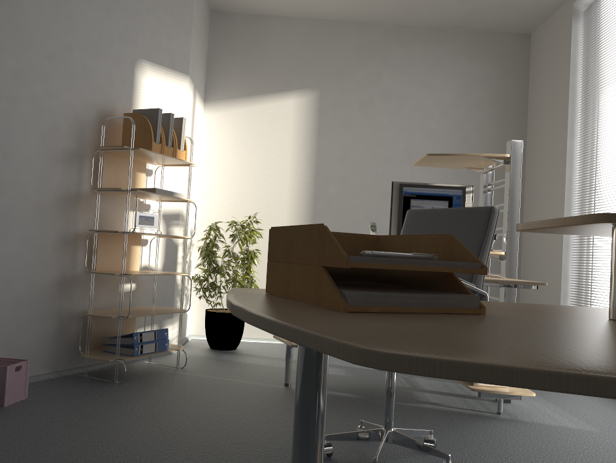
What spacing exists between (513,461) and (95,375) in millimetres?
2434

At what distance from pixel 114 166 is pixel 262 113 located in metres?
1.91

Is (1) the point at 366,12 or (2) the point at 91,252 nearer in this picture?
(2) the point at 91,252

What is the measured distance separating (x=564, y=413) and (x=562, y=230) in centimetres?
261

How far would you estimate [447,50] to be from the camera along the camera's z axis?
540 centimetres

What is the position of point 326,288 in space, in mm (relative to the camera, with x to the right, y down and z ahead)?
(26, 76, 784)

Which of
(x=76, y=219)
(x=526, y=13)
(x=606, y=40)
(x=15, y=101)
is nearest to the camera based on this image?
(x=15, y=101)

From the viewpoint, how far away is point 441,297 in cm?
80

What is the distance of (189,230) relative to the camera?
16.1ft

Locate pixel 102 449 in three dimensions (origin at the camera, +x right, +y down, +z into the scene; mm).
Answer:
(-803, 850, 2260)

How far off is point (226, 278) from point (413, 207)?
6.16 feet

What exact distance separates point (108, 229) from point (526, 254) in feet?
11.8

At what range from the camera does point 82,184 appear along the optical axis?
3.58 meters

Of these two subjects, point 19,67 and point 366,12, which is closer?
point 19,67

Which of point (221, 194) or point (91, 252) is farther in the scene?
point (221, 194)

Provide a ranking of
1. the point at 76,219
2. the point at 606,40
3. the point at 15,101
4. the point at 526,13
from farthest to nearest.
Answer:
1. the point at 526,13
2. the point at 606,40
3. the point at 76,219
4. the point at 15,101

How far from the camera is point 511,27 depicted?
17.4 ft

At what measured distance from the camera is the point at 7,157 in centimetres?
310

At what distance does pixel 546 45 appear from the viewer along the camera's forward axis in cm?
508

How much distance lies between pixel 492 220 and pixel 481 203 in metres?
1.66

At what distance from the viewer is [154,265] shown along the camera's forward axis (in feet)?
13.8

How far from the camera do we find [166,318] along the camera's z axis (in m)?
4.35

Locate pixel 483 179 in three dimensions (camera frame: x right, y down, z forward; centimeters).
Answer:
(119, -35, 394)
